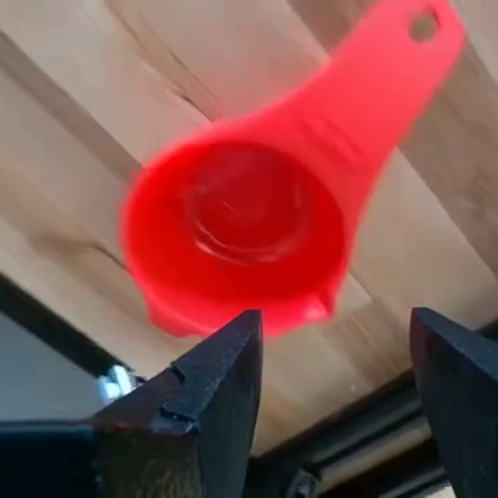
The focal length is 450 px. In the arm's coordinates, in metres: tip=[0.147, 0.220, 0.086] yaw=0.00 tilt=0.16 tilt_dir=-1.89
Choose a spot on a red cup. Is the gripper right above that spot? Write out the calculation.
Red cup: pixel (249, 227)
Going straight down, the gripper lands at: (339, 231)
Offset right in the image ≈ -0.034 m
Offset up in the image ≈ -0.009 m
Image right, in the arm's axes = (cos(yaw), sin(yaw)) = (cos(0.00), sin(0.00)) = (1.000, 0.000)
Image up, in the arm's axes = (-sin(yaw), cos(yaw)) = (0.000, 1.000)
Move = offset right * image right + offset up * image up = -0.034 * (1.000, 0.000) + (-0.009) * (0.000, 1.000) = (-0.034, -0.009) m
Target = tip + move = (0.147, 0.220) + (-0.034, -0.009) = (0.113, 0.211) m
Distance to move = sqrt((-0.034)^2 + (-0.009)^2) = 0.035 m
Lined up (within 0.02 m)? 0.035 >= 0.02, so no
